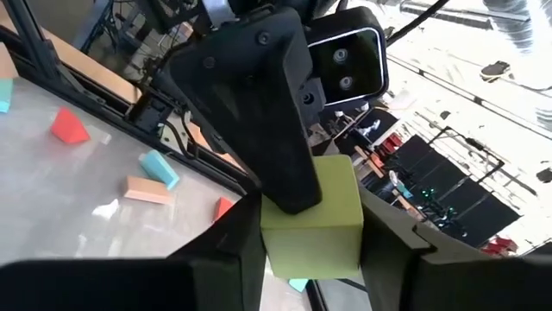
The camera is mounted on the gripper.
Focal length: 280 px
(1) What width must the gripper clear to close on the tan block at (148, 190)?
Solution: 3.0 centimeters
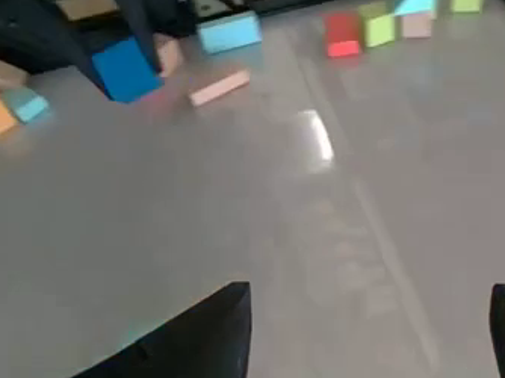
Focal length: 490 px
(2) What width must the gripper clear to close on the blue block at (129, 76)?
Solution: 2.9 centimeters
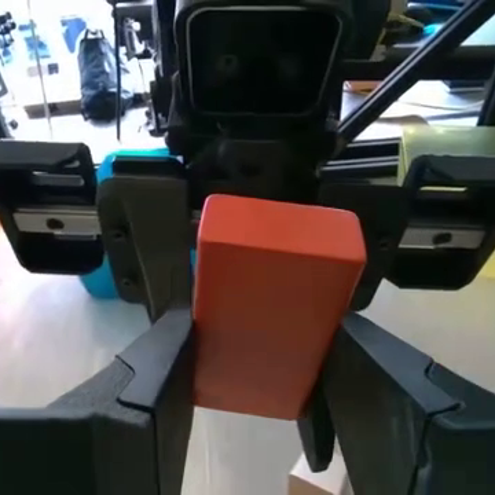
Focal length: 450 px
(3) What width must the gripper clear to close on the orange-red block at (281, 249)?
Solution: 2.7 centimeters
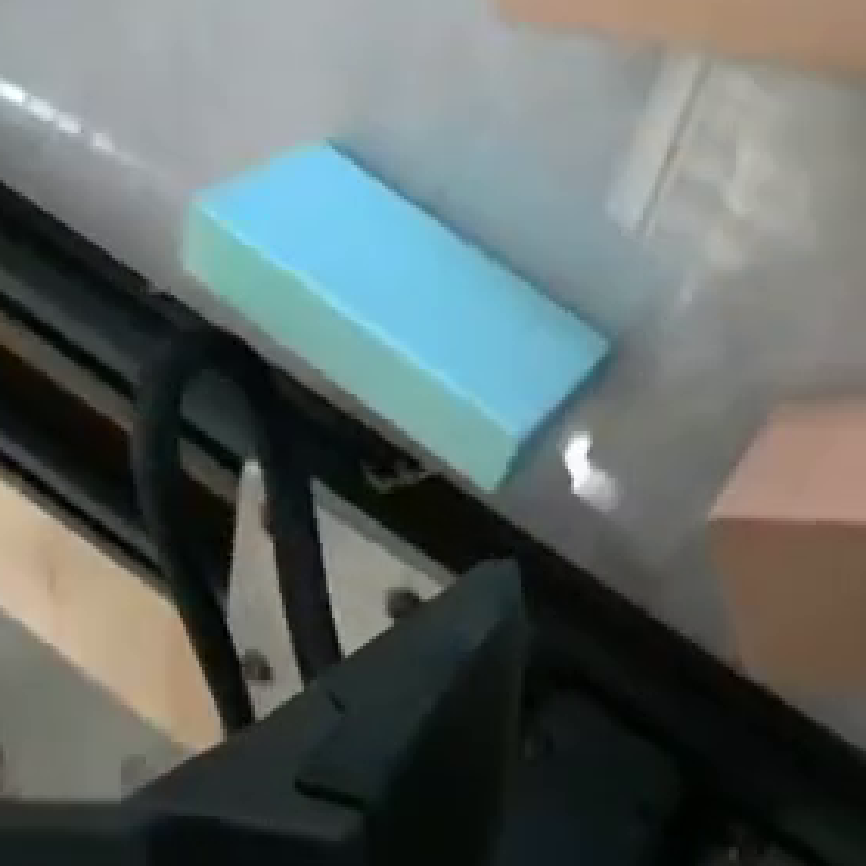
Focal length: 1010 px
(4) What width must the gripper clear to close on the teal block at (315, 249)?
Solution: 2.9 centimeters
